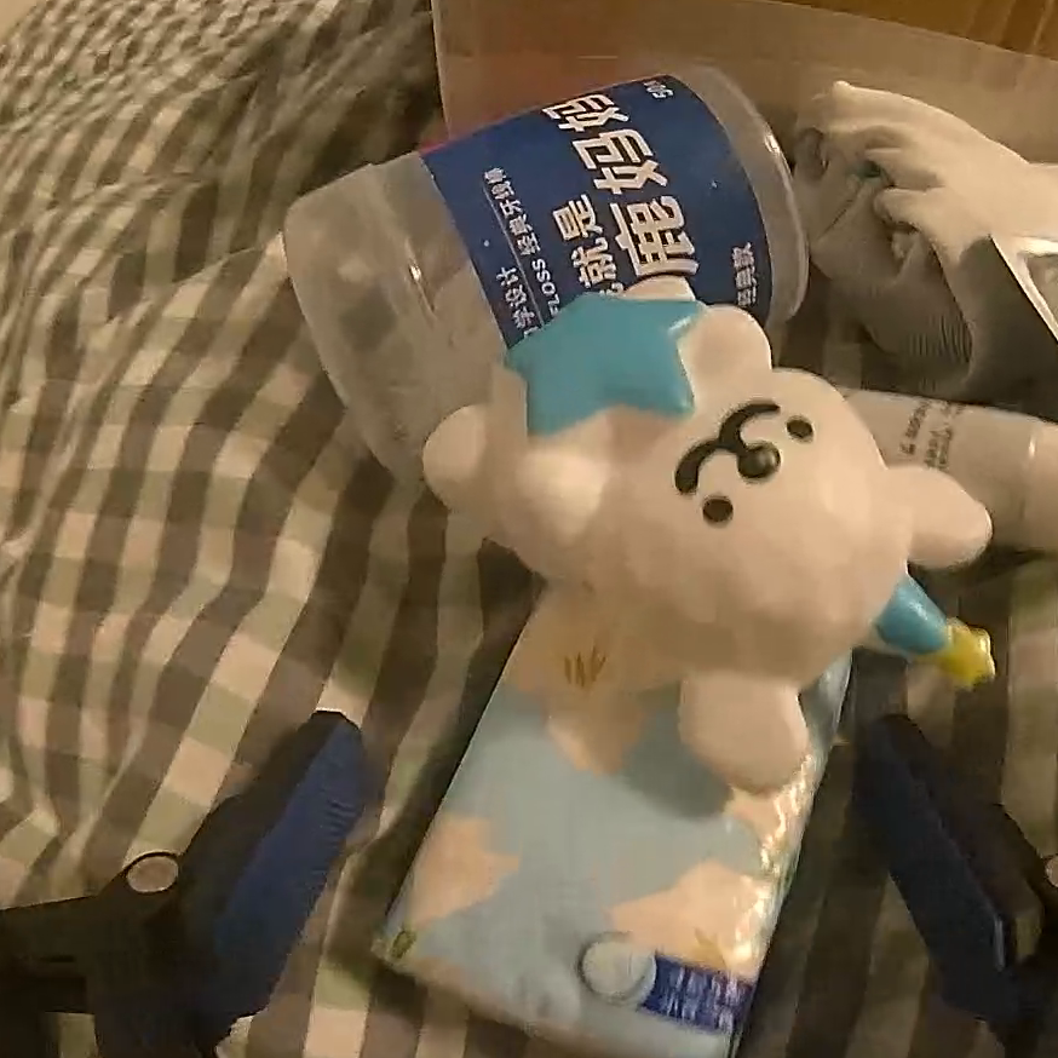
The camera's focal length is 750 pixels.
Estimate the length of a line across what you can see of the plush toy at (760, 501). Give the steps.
Actual size ≈ 4.2 cm
Opposite edges: (618, 644), (852, 410)
Apparent size = √((852 − 618)² + (644 − 410)²) = 331 px
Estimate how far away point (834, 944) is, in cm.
9.2
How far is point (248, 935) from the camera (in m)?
0.068
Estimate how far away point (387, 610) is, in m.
0.132
